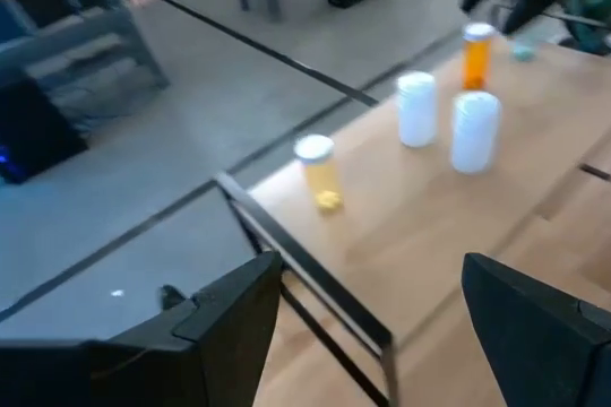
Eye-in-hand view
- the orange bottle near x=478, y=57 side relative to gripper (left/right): right
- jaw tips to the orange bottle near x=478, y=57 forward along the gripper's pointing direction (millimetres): 305
